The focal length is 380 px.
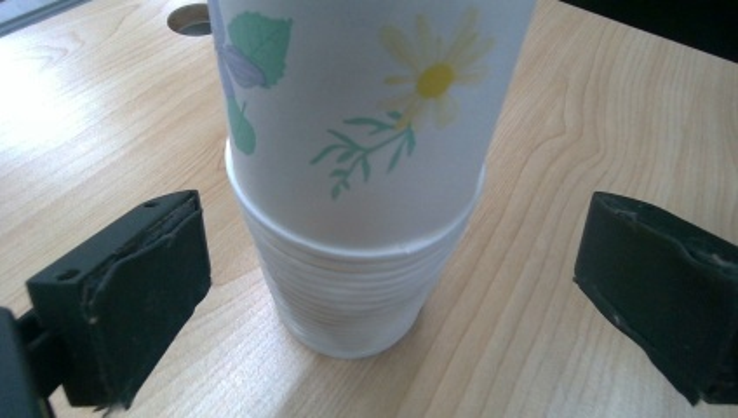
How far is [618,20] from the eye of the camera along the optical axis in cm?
40.4

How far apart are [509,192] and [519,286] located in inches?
2.45

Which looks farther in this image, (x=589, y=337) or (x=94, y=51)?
(x=94, y=51)

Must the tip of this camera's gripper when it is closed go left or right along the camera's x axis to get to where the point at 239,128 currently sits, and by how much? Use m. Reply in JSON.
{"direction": "left", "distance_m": 0.036}

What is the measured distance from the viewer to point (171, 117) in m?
0.241

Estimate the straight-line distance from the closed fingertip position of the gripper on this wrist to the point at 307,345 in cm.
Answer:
8.5

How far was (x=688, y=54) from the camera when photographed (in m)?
0.341

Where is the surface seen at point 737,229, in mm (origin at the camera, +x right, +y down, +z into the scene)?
(226, 13, 229)

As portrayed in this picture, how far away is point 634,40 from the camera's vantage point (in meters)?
0.348

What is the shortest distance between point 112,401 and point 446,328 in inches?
5.66

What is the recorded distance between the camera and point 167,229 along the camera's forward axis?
7.6 centimetres

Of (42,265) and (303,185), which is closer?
(303,185)

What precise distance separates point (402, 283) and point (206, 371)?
109mm

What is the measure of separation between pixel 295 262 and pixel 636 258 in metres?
0.072

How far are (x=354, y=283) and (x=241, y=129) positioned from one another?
0.154 feet

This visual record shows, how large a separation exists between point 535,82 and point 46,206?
1.093 feet

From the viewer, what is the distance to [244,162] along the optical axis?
8.2 centimetres

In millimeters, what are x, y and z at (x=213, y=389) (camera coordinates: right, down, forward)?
(-64, 75, 155)

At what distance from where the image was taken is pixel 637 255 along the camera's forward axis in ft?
0.214

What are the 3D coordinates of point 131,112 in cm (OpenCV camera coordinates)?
(-15.1, -6.2, 24.0)

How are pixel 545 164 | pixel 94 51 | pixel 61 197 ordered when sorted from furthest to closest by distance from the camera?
1. pixel 94 51
2. pixel 545 164
3. pixel 61 197

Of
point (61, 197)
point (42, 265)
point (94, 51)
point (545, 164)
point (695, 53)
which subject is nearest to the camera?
point (42, 265)

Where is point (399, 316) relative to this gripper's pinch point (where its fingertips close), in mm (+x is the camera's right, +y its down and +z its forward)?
(1, 32, 23)

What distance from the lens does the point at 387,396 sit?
15.9cm

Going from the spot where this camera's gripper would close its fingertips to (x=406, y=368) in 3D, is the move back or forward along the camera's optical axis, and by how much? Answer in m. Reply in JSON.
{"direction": "forward", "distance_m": 0.054}

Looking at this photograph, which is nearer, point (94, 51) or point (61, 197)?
point (61, 197)

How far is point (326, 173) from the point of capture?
0.229ft
